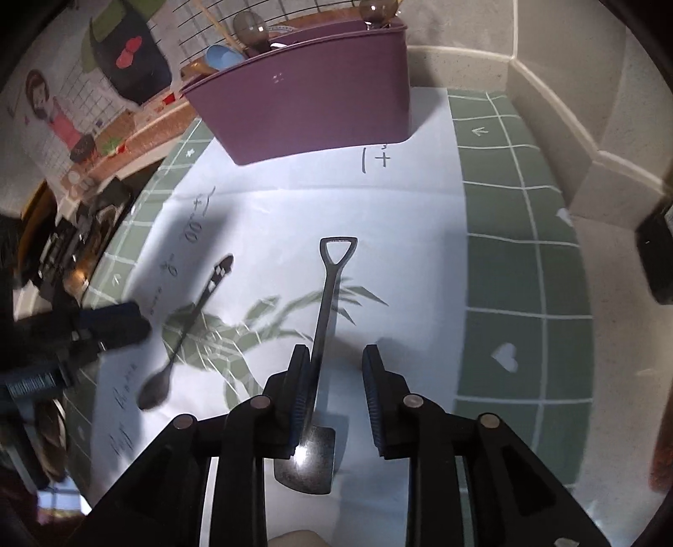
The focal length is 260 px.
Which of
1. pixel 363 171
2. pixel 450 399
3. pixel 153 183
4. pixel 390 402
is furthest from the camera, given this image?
pixel 153 183

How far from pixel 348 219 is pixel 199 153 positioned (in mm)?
254

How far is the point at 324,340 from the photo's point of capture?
0.14 metres

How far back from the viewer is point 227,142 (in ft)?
0.67

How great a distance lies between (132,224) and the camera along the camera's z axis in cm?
24.0

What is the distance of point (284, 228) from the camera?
18.0 cm

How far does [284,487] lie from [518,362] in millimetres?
141

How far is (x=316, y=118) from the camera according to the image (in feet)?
0.59

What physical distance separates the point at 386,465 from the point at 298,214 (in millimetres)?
169

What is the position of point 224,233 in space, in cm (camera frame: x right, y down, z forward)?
(-9.1, -4.3, 19.5)

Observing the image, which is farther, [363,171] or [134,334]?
[363,171]

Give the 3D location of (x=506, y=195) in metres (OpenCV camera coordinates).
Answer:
(0.119, -0.063, 0.145)

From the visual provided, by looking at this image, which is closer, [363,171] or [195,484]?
[195,484]

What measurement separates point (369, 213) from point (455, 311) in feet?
0.28

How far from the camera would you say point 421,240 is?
15.0 cm

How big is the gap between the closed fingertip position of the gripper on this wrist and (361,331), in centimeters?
1.9

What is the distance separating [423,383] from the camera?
0.383 ft

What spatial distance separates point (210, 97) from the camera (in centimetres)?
15.4

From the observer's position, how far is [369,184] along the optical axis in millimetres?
179

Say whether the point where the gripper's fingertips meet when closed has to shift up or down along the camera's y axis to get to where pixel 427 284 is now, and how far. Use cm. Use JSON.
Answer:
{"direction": "up", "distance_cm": 3.7}

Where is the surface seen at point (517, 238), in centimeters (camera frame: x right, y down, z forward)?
(11.3, -3.0, 13.1)

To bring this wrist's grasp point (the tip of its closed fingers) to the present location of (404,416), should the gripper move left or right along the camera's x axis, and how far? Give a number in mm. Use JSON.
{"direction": "right", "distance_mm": 21}

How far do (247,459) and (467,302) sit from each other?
125 mm

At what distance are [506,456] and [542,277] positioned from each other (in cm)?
11.2

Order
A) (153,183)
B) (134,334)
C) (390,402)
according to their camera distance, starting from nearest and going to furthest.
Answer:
(390,402) → (134,334) → (153,183)

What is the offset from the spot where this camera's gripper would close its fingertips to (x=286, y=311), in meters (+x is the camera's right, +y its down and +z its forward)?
(-0.031, -0.021, 0.023)
